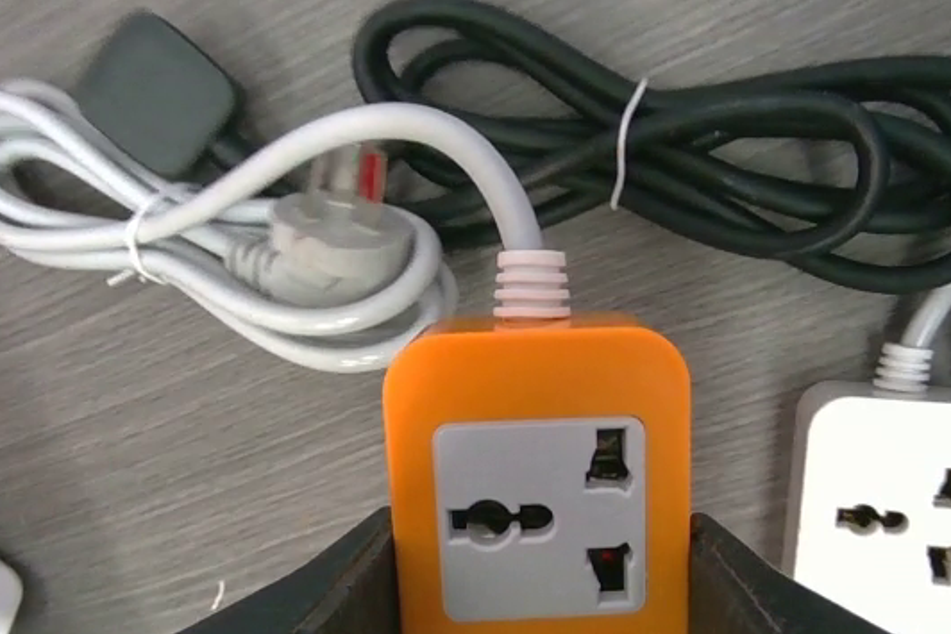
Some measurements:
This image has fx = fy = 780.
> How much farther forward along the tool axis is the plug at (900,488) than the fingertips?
28 mm forward.
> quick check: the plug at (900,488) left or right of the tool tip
Hmm, right.
